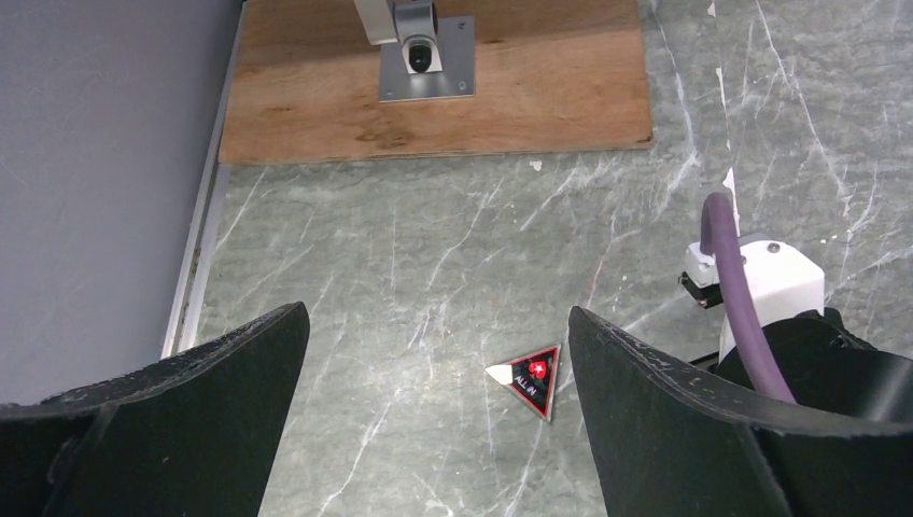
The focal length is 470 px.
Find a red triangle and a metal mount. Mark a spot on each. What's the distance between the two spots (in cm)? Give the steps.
Red triangle: at (531, 379), depth: about 39.3 cm
Metal mount: at (422, 54), depth: about 43.9 cm
Gap in the image plane: about 31.1 cm
Depth gap = 43.9 - 39.3 = 4.6 cm
Straight-line distance = sqrt(gap in the image plane^2 + depth gap^2) = sqrt(31.1^2 + 4.6^2) = 31.4 cm
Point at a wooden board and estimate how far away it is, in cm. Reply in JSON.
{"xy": [431, 107], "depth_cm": 47.3}
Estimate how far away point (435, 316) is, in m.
0.42
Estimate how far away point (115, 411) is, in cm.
6.7
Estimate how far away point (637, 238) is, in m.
0.42
